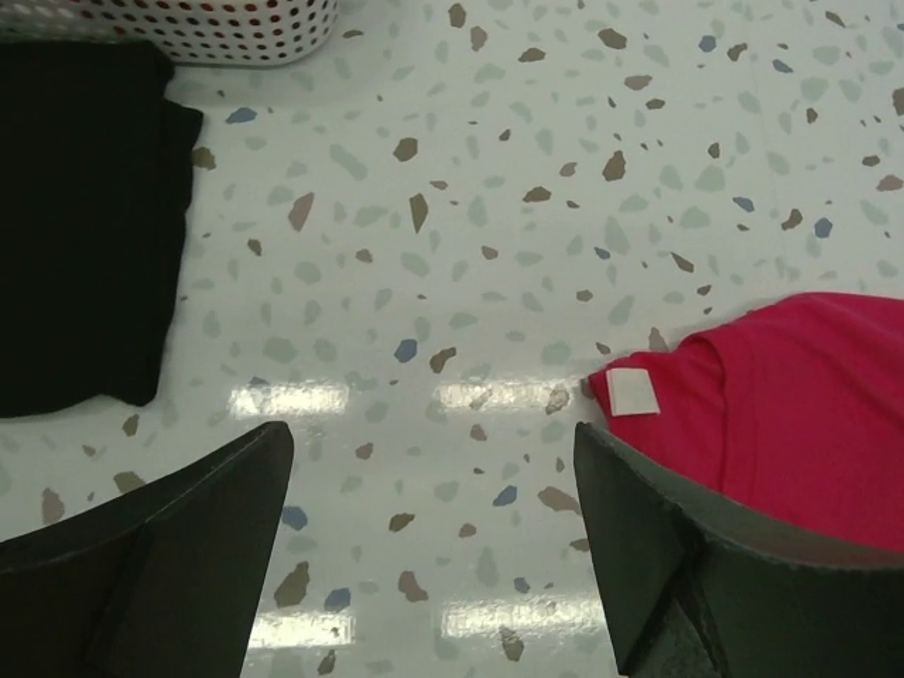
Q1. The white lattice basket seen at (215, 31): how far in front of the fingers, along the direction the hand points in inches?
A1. Close to 11 inches.

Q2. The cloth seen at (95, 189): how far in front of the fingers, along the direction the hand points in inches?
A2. Close to 8 inches.

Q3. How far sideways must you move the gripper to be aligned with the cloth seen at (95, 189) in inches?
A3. Roughly 8 inches left for the cloth seen at (95, 189).

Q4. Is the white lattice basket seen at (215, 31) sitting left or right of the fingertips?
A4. My answer: left.

